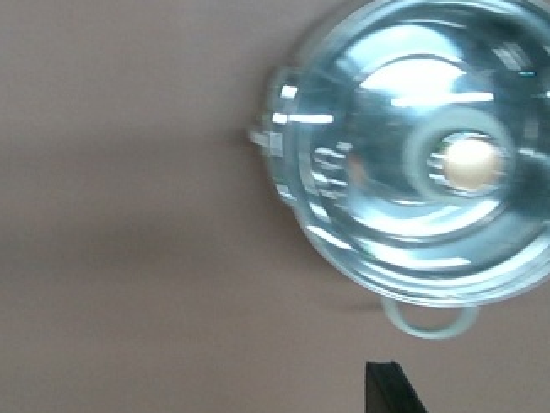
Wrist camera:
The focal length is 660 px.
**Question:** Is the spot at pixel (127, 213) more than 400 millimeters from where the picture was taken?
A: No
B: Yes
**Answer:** B

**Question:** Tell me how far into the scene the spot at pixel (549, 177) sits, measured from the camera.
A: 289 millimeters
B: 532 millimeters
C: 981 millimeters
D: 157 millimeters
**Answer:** B

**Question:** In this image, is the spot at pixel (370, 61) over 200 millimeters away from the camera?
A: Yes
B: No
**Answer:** A

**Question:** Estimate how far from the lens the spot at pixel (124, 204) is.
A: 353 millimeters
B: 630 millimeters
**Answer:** B

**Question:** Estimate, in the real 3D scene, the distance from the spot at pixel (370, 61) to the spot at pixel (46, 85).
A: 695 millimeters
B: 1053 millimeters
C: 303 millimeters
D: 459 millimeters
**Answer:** C

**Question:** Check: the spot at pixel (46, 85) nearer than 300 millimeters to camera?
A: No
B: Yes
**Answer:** A

